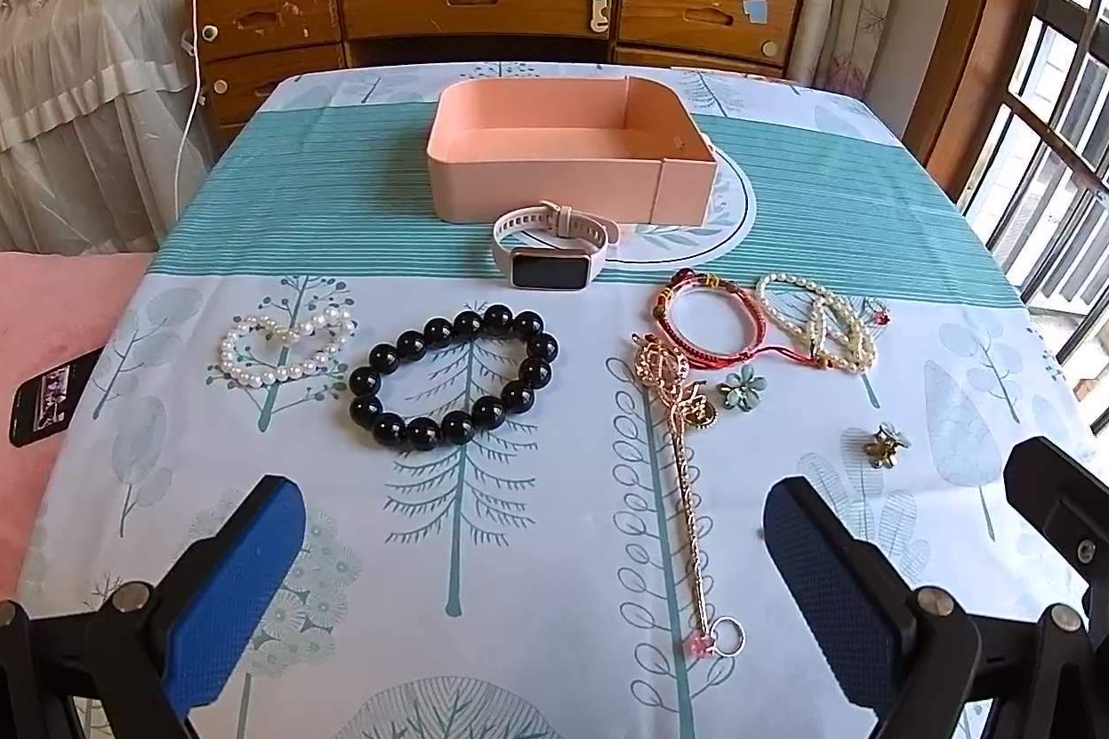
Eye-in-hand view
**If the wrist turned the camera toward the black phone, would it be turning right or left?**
Left.

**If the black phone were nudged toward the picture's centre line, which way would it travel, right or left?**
Right.

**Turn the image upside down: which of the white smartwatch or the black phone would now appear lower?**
The white smartwatch.

